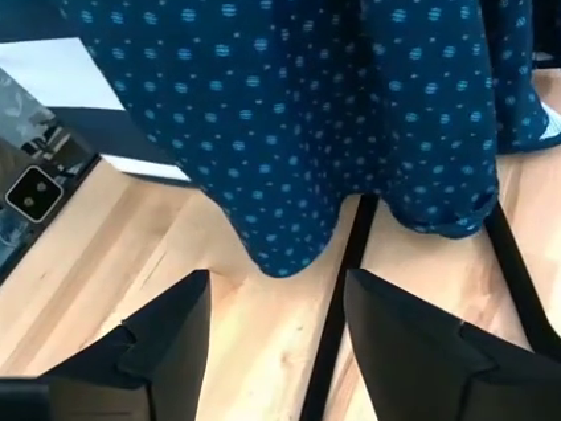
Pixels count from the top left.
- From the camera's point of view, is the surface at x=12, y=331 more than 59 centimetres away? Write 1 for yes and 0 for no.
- 0
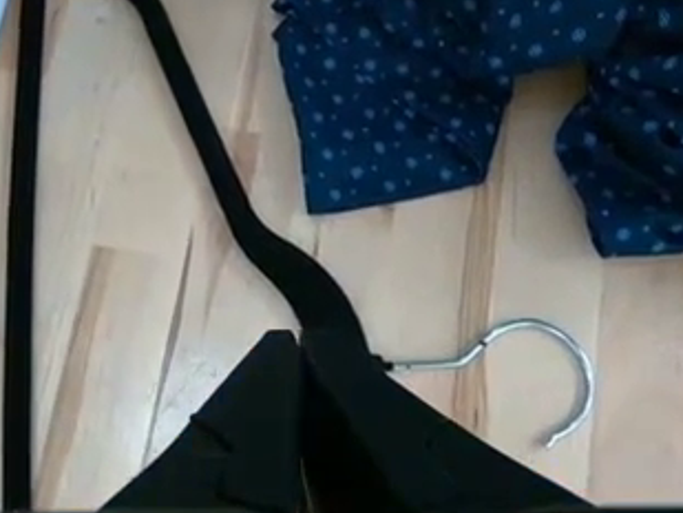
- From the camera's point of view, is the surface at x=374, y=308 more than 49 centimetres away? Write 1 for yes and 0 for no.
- 0
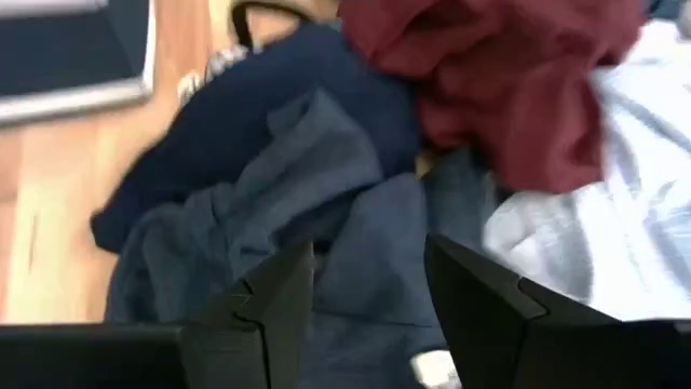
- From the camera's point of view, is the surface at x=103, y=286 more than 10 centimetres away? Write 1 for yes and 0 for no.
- 1
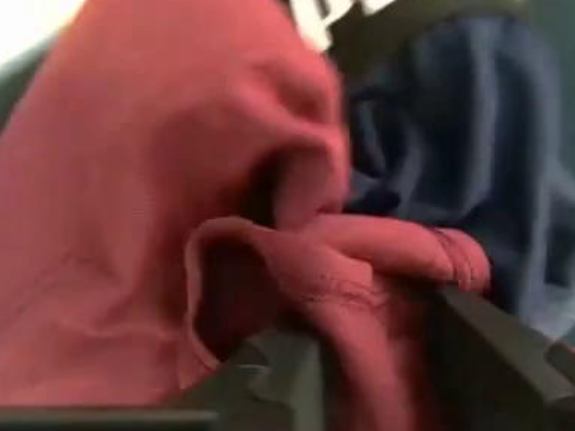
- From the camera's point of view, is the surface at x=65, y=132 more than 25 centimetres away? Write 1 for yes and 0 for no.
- 0
